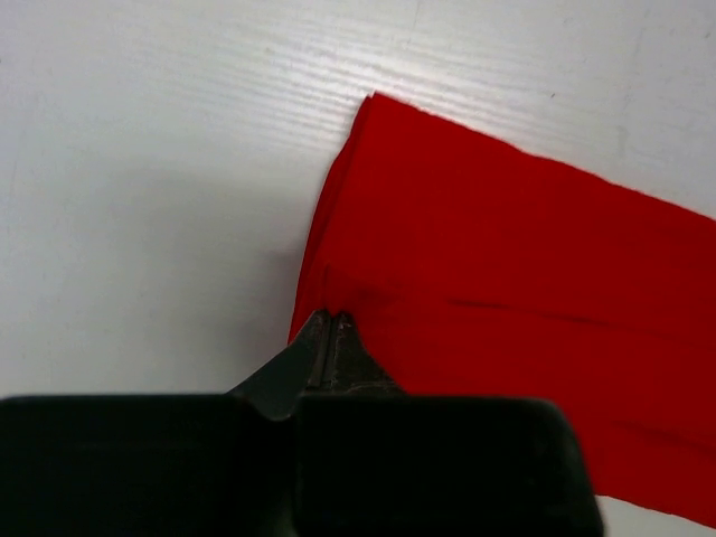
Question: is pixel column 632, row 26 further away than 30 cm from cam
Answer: No

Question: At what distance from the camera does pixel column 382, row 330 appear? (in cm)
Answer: Roughly 21.6 cm

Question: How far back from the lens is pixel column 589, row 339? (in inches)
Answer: Roughly 8.9 in

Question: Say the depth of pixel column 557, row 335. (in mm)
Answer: Roughly 223 mm

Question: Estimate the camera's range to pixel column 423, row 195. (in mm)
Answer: Roughly 207 mm

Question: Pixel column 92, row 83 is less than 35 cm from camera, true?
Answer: Yes

